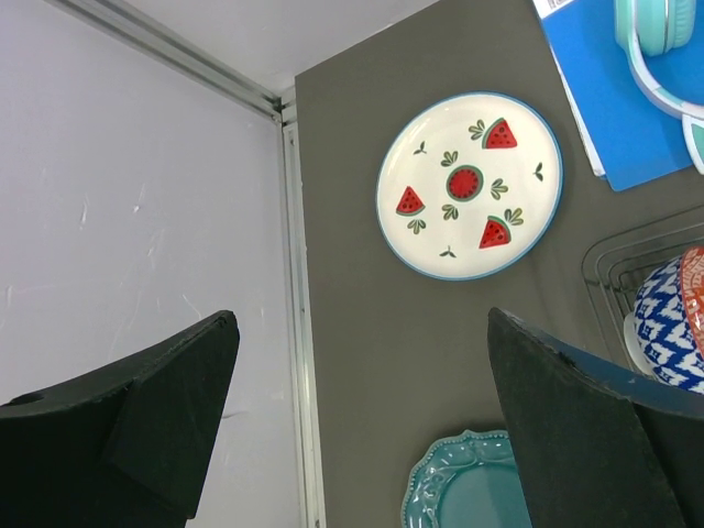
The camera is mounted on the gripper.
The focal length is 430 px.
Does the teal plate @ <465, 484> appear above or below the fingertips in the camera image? below
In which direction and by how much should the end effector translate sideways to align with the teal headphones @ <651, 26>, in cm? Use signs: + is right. 23.4
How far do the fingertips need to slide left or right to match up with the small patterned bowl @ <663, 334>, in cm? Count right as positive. 20.4
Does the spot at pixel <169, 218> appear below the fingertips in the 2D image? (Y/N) N
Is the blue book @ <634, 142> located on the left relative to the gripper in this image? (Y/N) N
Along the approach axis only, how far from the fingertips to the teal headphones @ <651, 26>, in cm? 28.9
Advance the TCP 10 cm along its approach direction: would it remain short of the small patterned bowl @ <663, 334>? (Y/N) N
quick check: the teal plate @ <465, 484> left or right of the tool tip right
